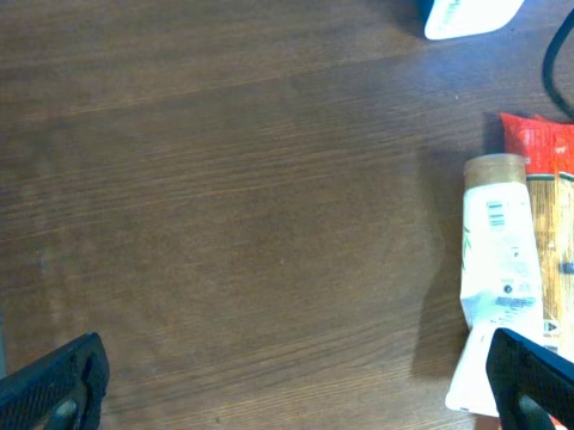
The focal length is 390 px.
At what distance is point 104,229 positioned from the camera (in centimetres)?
35.1

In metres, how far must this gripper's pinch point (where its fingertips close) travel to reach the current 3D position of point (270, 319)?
0.249

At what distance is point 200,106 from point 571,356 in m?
0.380

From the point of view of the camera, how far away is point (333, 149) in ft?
1.186

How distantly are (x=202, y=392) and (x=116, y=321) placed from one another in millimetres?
95

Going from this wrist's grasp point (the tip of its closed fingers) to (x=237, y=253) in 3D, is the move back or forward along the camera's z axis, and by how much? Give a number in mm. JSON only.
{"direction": "forward", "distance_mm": 251}

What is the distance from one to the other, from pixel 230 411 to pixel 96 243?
0.612 ft

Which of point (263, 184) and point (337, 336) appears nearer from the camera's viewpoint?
point (337, 336)

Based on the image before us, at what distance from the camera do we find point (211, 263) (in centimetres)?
34.5

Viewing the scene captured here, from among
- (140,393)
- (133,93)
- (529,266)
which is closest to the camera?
(529,266)

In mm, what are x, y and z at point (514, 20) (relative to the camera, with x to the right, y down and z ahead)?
(232, -198, 383)

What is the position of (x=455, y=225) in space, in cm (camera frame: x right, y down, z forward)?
(15.4, 0.9, 34.9)

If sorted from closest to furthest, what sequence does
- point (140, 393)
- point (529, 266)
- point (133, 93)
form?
point (529, 266) → point (140, 393) → point (133, 93)

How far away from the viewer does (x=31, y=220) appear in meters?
0.353

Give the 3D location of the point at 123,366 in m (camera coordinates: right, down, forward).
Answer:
(-0.138, 0.128, 0.331)

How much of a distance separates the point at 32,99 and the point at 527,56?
48.3 cm

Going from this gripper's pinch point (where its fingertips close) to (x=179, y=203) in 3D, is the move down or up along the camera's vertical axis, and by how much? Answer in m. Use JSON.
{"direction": "up", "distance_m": 0.044}

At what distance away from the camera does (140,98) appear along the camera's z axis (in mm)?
372

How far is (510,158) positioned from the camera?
0.321 metres

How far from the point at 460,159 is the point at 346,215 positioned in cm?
12.3

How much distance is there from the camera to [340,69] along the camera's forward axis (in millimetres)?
375

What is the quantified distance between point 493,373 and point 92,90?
1.312ft

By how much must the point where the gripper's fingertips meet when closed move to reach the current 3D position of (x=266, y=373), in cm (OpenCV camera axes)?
(-2.0, 10.0, 23.4)

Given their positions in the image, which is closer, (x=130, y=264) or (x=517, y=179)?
(x=517, y=179)

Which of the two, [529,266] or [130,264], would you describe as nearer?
[529,266]

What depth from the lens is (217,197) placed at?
355 mm

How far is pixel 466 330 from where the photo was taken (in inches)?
13.15
